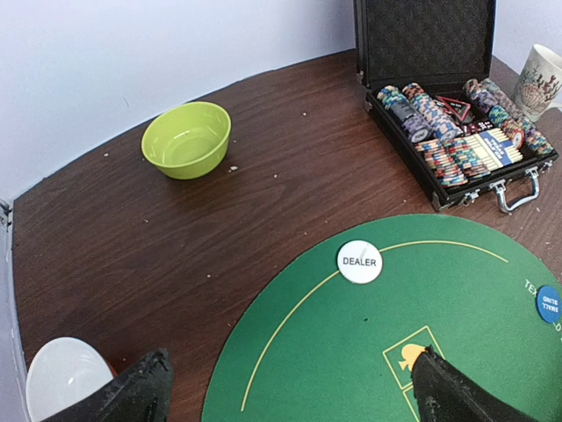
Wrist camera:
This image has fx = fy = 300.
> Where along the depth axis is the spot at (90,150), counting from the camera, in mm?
Depth: 409 mm.
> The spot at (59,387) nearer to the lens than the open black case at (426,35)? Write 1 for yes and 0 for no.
1
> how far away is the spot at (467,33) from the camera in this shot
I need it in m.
It's roughly 0.386 m from the lens.
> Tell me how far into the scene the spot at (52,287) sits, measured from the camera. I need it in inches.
Depth: 11.1 in.
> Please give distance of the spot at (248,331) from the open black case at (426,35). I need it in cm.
My estimate is 48.6 cm.
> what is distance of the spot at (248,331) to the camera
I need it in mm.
266 mm.
